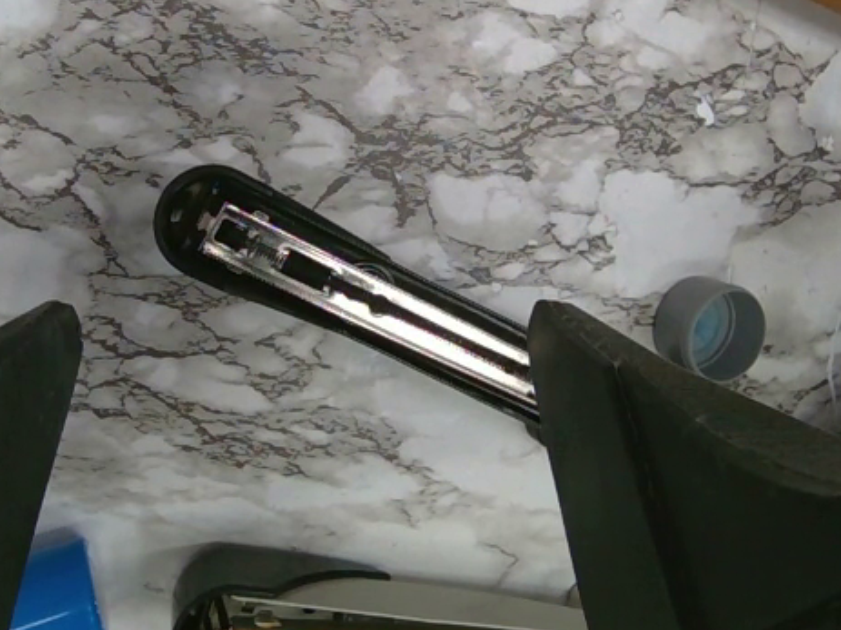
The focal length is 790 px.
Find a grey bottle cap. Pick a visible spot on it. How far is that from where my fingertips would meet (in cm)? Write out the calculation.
Where the fingertips would meet: at (306, 319), depth ~ 14.9 cm
Grey bottle cap: at (709, 320), depth ~ 25.3 cm
Ahead = object depth - fingertip depth = 25.3 - 14.9 = 10.4 cm
Right of the fingertips ~ 12.5 cm
Down from the fingertips ~ 1.4 cm
Distance = sqrt(ahead**2 + right**2 + down**2) = sqrt(10.4**2 + 12.5**2 + 1.4**2) = 16.3 cm
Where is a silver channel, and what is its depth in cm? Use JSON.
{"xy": [494, 364], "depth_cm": 21.6}
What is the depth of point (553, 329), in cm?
13.6
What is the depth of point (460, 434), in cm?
24.4
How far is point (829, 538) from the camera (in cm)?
6.2
